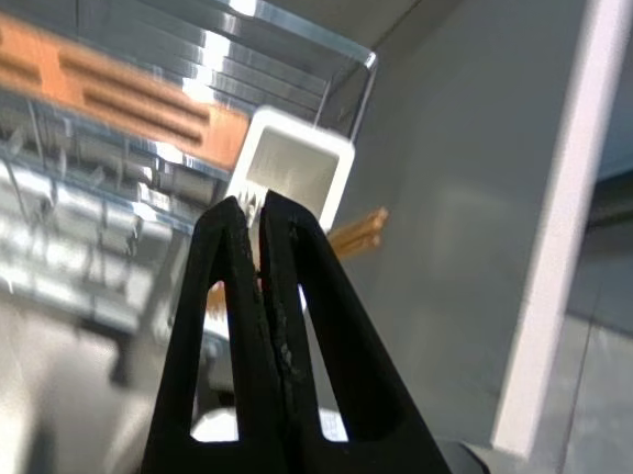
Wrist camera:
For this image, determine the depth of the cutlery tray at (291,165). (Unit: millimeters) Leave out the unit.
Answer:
526
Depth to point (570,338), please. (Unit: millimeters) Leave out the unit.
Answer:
1199
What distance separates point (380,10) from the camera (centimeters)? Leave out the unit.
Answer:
64.3
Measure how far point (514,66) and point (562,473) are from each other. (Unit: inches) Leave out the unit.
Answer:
37.3
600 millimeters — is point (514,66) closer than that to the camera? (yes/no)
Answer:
yes
